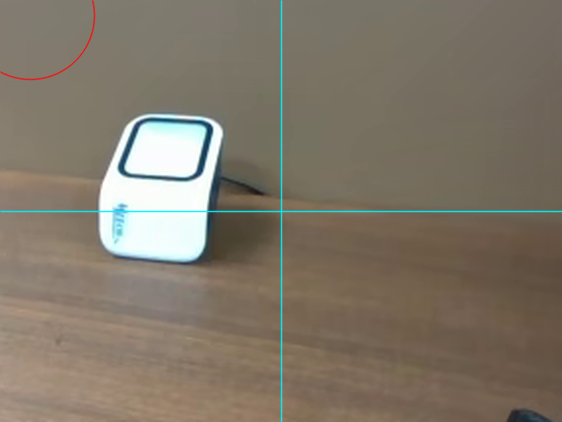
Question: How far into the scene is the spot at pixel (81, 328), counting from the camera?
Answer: 43.1 cm.

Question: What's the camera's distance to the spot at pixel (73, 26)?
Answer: 60.3 cm.

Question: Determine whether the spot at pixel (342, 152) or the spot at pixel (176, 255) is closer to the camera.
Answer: The spot at pixel (176, 255).

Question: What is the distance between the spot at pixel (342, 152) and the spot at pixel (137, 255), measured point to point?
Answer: 22.3 cm.

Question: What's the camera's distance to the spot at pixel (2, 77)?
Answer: 63.6 cm.

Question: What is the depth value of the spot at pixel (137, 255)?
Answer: 51.8 cm.

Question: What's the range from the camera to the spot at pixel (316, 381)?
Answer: 40.0 cm.

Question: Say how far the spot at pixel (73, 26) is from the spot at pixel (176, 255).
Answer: 26.2 cm.

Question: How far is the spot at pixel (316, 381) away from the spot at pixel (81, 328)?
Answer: 16.3 cm.

